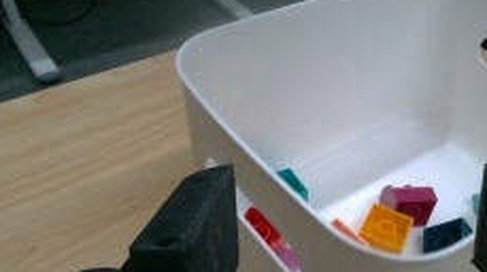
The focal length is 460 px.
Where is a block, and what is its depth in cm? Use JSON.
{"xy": [390, 224], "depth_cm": 33.2}
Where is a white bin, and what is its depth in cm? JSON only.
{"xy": [345, 90], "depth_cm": 37.1}
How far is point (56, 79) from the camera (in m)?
1.451
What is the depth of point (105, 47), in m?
1.621
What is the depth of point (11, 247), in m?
0.317
